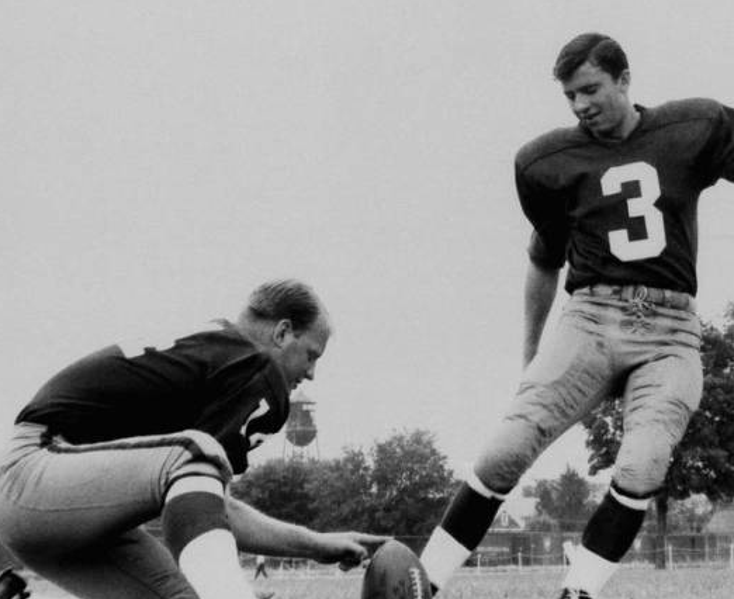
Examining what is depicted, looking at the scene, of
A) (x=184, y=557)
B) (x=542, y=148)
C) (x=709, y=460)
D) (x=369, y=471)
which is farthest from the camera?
(x=369, y=471)

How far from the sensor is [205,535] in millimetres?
4044

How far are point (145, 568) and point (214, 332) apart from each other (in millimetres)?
1168

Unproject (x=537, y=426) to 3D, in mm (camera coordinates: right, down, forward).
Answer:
(806, 600, 5724)

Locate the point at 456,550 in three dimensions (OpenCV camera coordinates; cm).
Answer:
(42, 119, 578)

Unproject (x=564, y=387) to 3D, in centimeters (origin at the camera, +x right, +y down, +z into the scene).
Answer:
(94, 42, 574)

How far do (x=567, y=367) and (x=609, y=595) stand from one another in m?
4.17

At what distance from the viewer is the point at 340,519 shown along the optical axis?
74.2 meters

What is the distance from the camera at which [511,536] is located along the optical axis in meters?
68.2

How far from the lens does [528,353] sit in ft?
21.6

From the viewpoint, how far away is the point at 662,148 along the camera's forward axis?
19.2ft

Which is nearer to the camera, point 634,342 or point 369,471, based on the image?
point 634,342

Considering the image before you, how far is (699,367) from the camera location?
5.89 m

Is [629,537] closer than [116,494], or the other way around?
[116,494]

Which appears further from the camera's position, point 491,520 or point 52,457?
point 491,520

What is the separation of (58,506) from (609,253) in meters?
2.81

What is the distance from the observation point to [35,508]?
4.51 m

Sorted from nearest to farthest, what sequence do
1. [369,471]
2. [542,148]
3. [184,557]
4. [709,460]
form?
[184,557]
[542,148]
[709,460]
[369,471]

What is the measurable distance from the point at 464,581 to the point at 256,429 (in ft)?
37.6

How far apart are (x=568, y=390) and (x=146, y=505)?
225 cm

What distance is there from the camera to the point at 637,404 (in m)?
5.66

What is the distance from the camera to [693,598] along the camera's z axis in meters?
8.55

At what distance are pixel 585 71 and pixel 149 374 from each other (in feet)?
8.59
